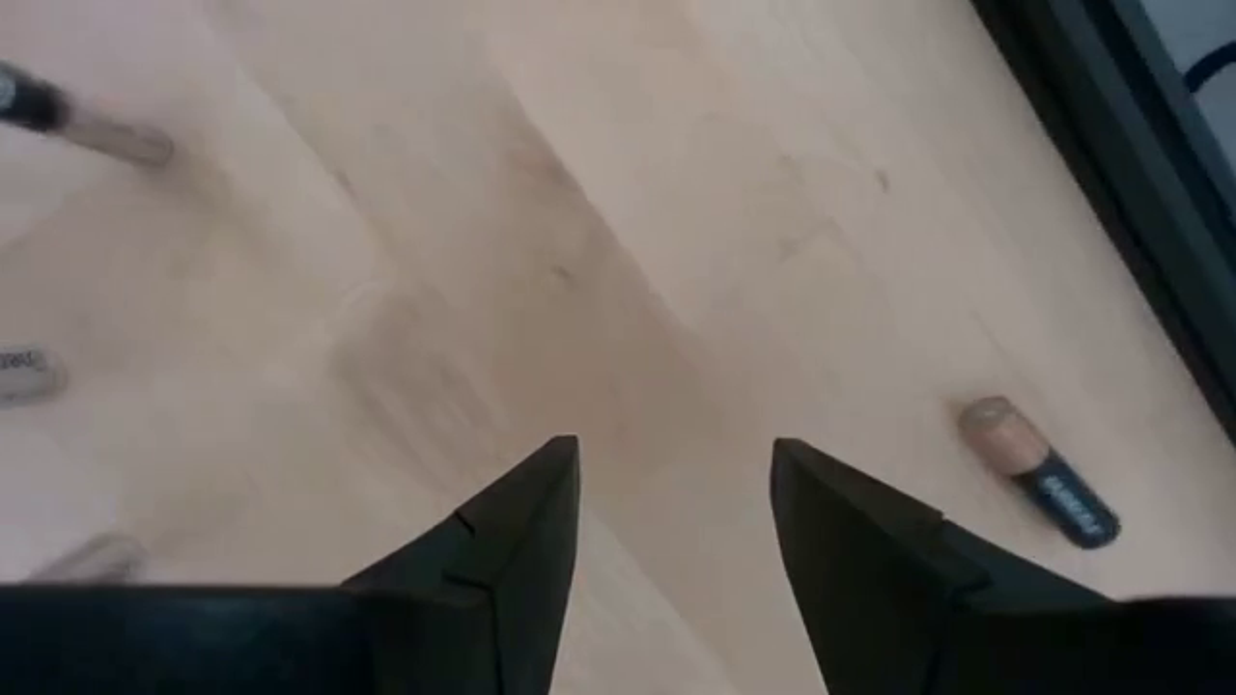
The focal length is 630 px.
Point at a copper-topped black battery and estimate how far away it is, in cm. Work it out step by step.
Pixel: (1007, 441)
Edge pixels: (971, 405), (1108, 542)
Apparent size = sqrt((1108 - 971)^2 + (542 - 405)^2) = 194 px
True size ≈ 4.9 cm
Distance = focal length * true size / apparent size = 630 * 4.9 / 194 = 15.9 cm
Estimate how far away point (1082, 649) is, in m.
0.04
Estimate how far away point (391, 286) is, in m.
0.16
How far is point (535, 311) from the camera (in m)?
0.16
